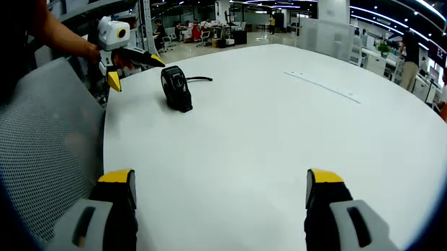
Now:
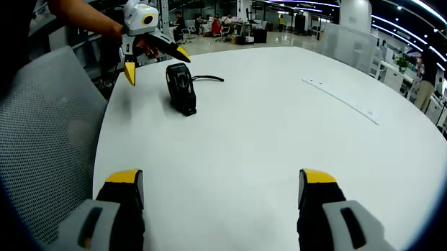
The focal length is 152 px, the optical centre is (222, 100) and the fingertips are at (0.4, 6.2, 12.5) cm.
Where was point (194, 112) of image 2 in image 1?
[190, 108]
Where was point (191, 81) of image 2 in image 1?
[185, 81]
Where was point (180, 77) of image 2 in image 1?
[175, 77]
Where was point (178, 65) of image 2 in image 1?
[172, 67]
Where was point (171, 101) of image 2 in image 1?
[167, 101]
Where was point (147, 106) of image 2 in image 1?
[145, 108]
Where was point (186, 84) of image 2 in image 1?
[182, 83]
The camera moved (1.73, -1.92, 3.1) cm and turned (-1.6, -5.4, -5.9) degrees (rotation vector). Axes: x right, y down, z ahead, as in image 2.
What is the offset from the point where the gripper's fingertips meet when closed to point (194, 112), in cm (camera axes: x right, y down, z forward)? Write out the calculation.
In image 1: (190, 108)
Lens distortion: too large to triangulate
Estimated depth ≈ 29.6 cm
Right of the camera ≈ -5.6 cm
Down from the camera ≈ 2.4 cm
Offset = (right, down, depth) - fingertips = (-5.6, 2.4, 29.6) - (0.4, 6.2, 12.5) = (-6.0, -3.8, 17.1) cm
Between the fingers? no
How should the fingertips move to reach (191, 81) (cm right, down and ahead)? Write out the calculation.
In image 1: (185, 81)
Lens distortion: small
Without the rotation = (185, 81) rotated by (1.6, 5.4, 5.9) degrees = (202, 74)
Disparity in x = 202 - 191 = 11 px
Pixels from centre = 202 - 222 = -20 px
Depth = (focal length * move right - pixels from centre * move ahead) / disparity = (152 * 1.73 - (-20) * 3.1) / 11 = (262.96 - (-62)) / 11 = 324.96 / 11 = 29.5 cm
Right of the camera ≈ -6.3 cm
Down from the camera ≈ -3.7 cm
Offset = (right, down, depth) - fingertips = (-6.3, -3.7, 29.5) - (0.4, 6.2, 12.5) = (-6.7, -9.9, 17.0) cm
Between the fingers? no
